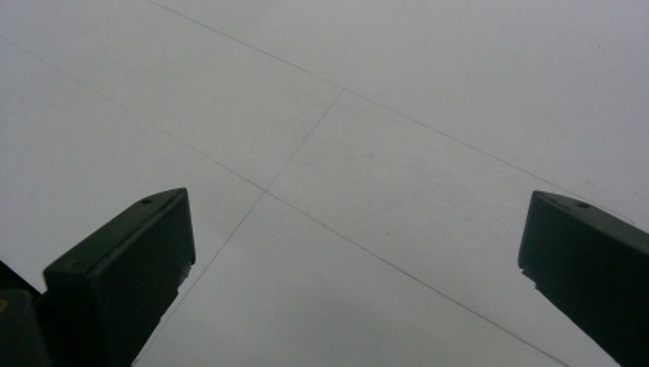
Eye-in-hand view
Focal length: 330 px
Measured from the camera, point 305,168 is 20.5 cm away.
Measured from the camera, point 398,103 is 22.6 cm away.
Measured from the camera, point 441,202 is 19.4 cm away.
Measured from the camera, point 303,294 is 17.2 cm away.
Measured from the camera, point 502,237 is 18.4 cm away.
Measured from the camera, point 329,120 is 22.1 cm away.
